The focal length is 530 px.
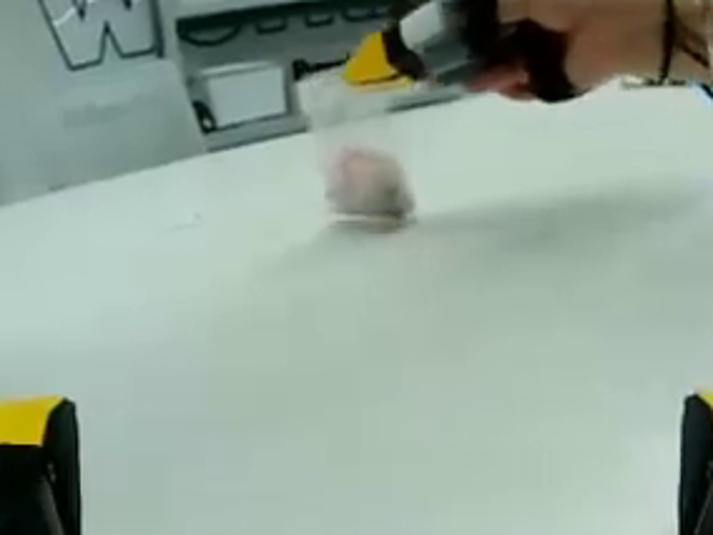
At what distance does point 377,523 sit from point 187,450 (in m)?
0.095

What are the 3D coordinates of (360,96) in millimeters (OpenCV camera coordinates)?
(2, -126, 382)

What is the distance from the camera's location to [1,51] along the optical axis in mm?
2239

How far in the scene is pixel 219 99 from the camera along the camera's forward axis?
226.6cm

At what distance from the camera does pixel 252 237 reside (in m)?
0.499

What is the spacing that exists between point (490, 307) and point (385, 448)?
12.2cm

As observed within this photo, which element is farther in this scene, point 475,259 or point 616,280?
point 475,259

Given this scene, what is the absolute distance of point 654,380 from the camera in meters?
0.196

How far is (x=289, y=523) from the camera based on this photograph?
0.563 ft

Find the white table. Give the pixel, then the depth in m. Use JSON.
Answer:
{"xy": [317, 400], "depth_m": 0.242}

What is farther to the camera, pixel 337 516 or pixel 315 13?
pixel 315 13

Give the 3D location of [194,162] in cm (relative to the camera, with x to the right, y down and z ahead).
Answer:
(-33.3, -20.8, 104.3)

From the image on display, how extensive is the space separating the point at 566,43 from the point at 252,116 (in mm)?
2220

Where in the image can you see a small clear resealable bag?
[370, 179]

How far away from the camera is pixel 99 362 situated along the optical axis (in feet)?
0.993

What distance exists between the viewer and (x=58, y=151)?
1428 mm

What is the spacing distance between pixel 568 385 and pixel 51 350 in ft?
1.048

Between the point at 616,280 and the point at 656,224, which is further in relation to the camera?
the point at 656,224

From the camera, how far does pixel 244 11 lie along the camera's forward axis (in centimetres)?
238.0
